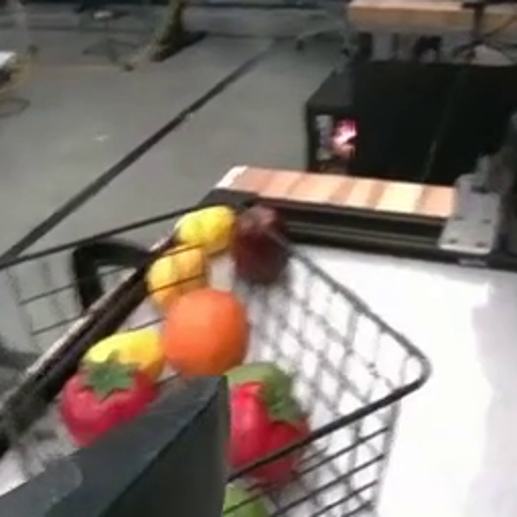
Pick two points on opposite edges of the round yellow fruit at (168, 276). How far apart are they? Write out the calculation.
True size ≈ 6.4 cm
Edge pixels: (148, 287), (206, 258)
Apparent size = √((206 - 148)² + (287 - 258)²) = 65 px
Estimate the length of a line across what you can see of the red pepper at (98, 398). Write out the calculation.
True size ≈ 6.3 cm
Edge pixels: (63, 419), (144, 373)
Apparent size = √((144 - 63)² + (419 - 373)²) = 93 px
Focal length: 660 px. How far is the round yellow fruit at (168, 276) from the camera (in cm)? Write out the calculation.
Distance from the camera = focal length · true size / apparent size = 660 · 6.4 / 65 = 65.0 cm
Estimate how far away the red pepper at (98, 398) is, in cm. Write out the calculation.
Distance from the camera = focal length · true size / apparent size = 660 · 6.3 / 93 = 44.7 cm
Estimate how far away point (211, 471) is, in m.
0.093
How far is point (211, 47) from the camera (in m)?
4.825
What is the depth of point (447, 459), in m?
0.484
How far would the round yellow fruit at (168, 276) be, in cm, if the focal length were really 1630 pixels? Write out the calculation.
Distance from the camera = focal length · true size / apparent size = 1630 · 6.4 / 65 = 160.5 cm
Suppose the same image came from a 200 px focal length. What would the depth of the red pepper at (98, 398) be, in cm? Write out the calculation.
Distance from the camera = focal length · true size / apparent size = 200 · 6.3 / 93 = 13.5 cm
